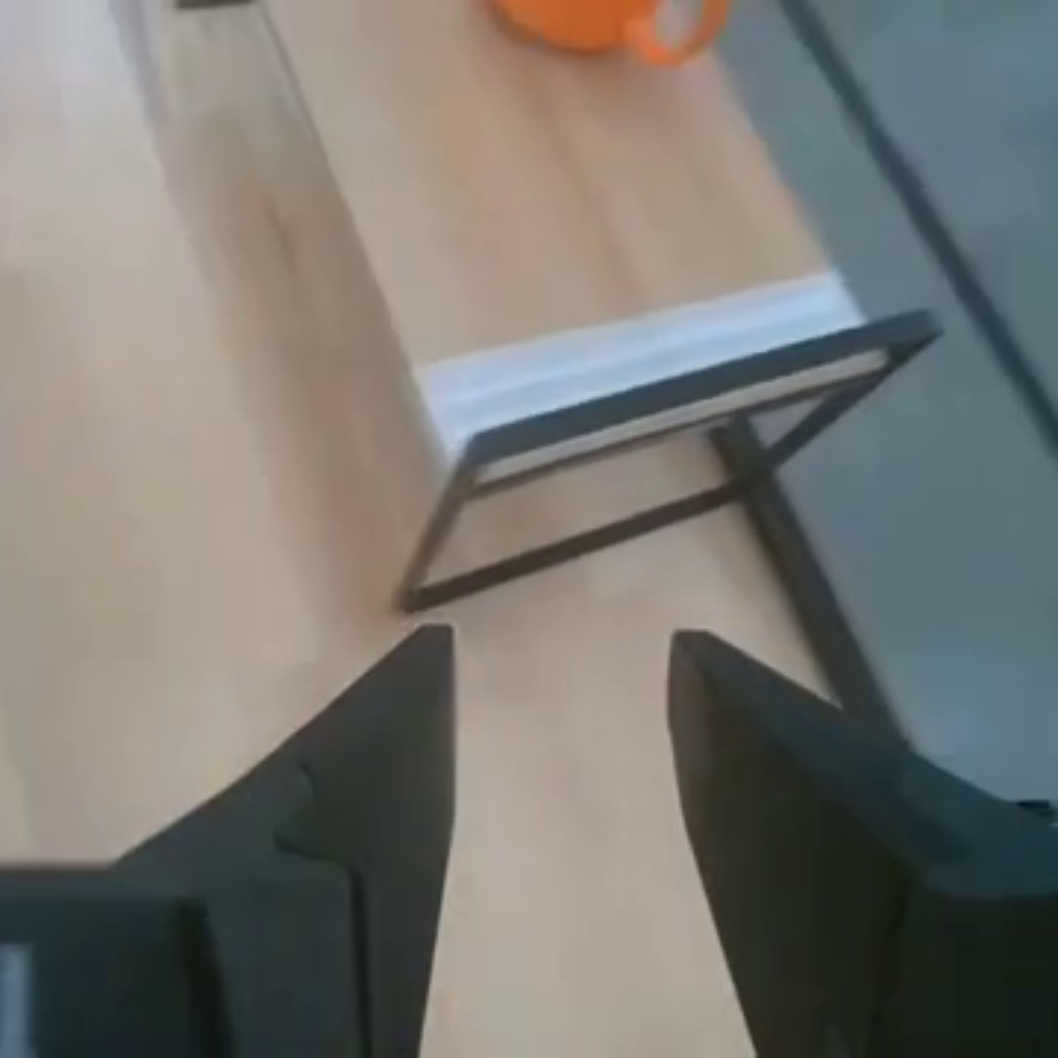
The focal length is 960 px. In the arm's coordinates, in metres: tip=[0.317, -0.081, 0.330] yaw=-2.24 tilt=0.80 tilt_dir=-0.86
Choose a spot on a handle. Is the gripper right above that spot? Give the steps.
Handle: pixel (656, 54)
Spot straight below the gripper: (361, 887)
Error right in the image ~ 0.095 m
Error up in the image ~ 0.324 m
Image right, in the arm's axes = (cos(yaw), sin(yaw)) = (cos(-2.24), sin(-2.24)) = (-0.620, -0.784)
Image up, in the arm's axes = (-sin(yaw), cos(yaw)) = (0.784, -0.620)
Move = error right * image right + error up * image up = 0.095 * (-0.620, -0.784) + 0.324 * (0.784, -0.620) = (0.195, -0.275) m
Target = tip + move = (0.317, -0.081) + (0.195, -0.275) = (0.512, -0.356) m
Distance to move = sqrt(0.195**2 + (-0.275)**2) = 0.337 m
Lined up (within 0.02 m)? 0.337 >= 0.02, so no
